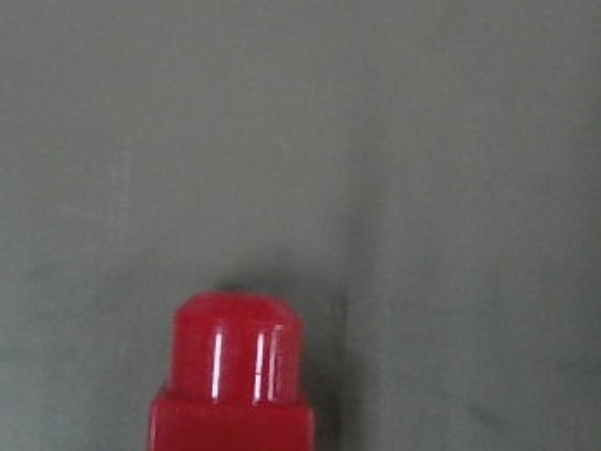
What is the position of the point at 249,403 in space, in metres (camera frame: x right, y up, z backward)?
(-0.010, -0.034, -0.152)

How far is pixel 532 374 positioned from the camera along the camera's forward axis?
18.5 cm

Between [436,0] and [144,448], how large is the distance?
121mm

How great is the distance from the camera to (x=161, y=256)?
0.180m

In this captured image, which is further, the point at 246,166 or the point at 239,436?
the point at 246,166

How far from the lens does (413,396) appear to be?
183mm

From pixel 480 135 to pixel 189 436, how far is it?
0.094 meters

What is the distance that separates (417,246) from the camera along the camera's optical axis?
0.185 m

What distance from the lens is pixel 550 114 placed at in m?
0.188

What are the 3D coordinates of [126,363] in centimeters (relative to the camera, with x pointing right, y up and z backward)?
(-3.9, -3.1, -17.8)

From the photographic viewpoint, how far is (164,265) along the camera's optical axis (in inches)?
7.08

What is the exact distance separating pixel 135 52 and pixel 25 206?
1.67 inches

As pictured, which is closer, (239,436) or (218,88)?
(239,436)

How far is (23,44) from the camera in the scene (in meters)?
0.179

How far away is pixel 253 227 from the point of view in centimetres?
18.2

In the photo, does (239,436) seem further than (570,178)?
No

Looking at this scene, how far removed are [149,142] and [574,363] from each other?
0.359 ft

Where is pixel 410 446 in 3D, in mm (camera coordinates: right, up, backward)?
(25, -51, -183)

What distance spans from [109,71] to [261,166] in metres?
0.040

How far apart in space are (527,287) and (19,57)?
0.413ft

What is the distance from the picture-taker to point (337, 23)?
185 mm
